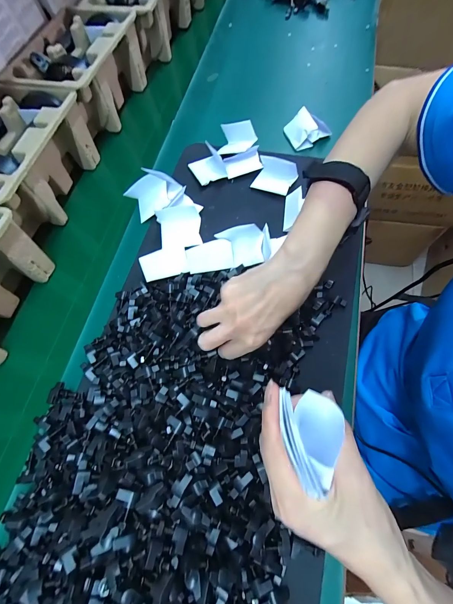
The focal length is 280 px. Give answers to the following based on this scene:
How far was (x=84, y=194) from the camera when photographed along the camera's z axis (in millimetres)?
506

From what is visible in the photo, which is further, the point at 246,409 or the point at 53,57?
the point at 53,57

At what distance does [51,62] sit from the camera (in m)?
0.480

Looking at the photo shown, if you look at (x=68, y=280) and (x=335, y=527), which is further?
(x=68, y=280)

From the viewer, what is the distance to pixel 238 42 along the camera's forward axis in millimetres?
635

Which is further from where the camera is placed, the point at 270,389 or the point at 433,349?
the point at 433,349

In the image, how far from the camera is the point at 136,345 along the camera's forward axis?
13.21 inches

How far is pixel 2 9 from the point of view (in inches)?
18.13

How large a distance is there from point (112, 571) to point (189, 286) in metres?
0.284

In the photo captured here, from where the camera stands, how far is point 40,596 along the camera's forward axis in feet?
0.721

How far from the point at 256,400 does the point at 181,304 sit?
0.485 feet

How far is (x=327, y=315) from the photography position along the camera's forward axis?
0.347 meters

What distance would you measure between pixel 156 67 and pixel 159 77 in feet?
0.069

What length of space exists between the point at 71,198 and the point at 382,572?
58.9 centimetres

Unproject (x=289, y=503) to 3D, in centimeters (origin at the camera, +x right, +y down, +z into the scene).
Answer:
(4.0, 12.7, 17.3)

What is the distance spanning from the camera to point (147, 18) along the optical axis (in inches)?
20.68

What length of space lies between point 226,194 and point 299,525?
16.44 inches

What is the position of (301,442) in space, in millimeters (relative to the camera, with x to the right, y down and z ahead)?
(44, 84, 164)

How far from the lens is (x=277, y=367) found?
0.323 metres

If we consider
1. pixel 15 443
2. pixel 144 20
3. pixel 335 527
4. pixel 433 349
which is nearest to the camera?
pixel 335 527

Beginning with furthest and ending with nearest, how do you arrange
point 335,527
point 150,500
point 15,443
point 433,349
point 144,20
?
1. point 144,20
2. point 15,443
3. point 433,349
4. point 150,500
5. point 335,527

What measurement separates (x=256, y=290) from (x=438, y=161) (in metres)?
0.210

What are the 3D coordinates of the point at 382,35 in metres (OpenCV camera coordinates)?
(0.316, -0.536, 0.584)
